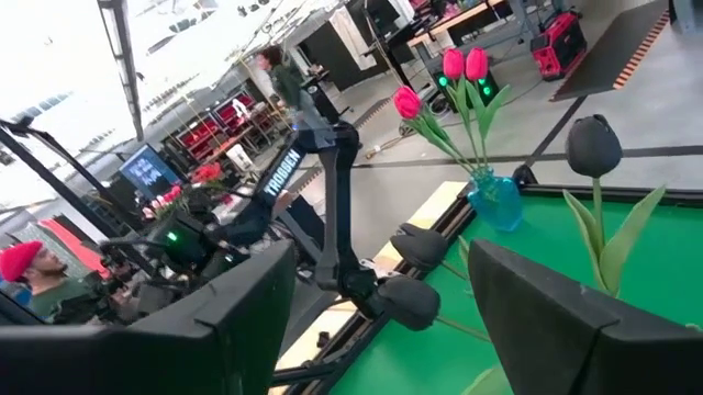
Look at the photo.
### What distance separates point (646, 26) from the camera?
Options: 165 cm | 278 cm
278 cm

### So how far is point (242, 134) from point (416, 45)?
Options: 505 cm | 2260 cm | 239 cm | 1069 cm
239 cm

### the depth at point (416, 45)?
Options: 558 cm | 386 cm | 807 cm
386 cm

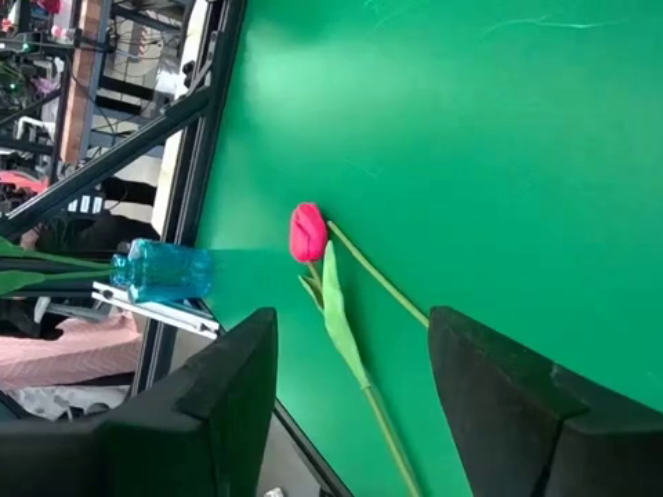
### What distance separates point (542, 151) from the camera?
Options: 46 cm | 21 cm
21 cm

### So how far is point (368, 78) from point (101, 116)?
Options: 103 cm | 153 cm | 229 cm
153 cm

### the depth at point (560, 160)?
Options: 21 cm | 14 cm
21 cm

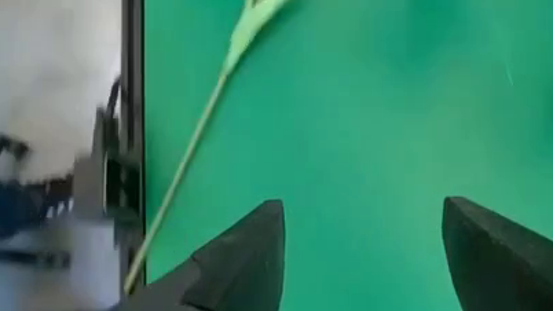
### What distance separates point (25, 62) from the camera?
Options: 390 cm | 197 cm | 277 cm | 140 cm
140 cm

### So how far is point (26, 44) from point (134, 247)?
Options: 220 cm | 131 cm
131 cm

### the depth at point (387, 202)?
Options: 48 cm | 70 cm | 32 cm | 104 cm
32 cm

